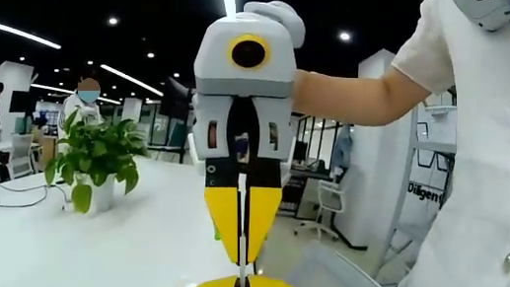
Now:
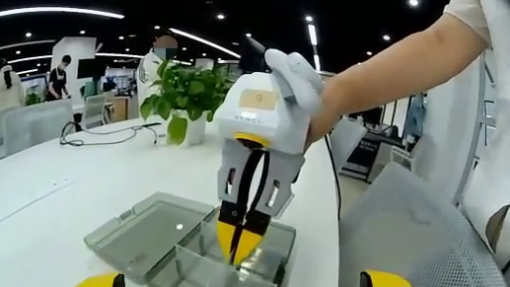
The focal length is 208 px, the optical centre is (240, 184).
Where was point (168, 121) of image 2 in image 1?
[72, 187]
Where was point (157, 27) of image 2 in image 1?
[90, 62]
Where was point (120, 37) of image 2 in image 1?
[56, 70]
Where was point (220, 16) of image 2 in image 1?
[150, 54]
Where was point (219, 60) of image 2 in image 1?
[147, 100]
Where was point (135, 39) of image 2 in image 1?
[69, 73]
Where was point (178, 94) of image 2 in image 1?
[81, 156]
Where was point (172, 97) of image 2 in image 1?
[75, 159]
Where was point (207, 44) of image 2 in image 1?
[136, 84]
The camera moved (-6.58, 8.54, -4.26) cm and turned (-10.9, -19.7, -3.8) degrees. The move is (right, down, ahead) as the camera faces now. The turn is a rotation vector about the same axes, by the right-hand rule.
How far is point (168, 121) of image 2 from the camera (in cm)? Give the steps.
In image 1: (72, 187)
Lens distortion: too large to triangulate
Depth ≈ 64.2 cm
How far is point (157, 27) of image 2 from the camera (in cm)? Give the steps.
In image 1: (90, 62)
Lens distortion: too large to triangulate
Depth ≈ 364.0 cm
